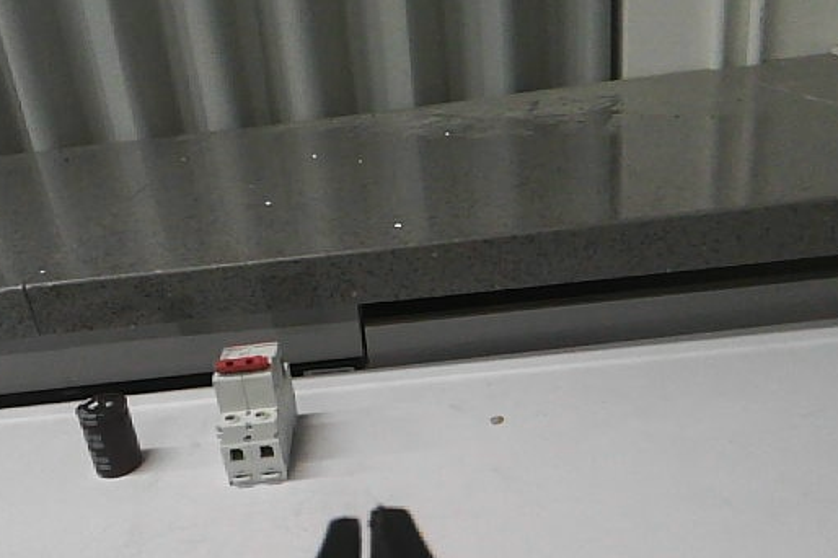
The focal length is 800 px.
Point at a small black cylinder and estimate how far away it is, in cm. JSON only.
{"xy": [103, 415], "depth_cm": 48.9}
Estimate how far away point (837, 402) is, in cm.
48.8
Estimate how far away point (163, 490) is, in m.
0.488
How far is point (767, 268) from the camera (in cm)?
57.7
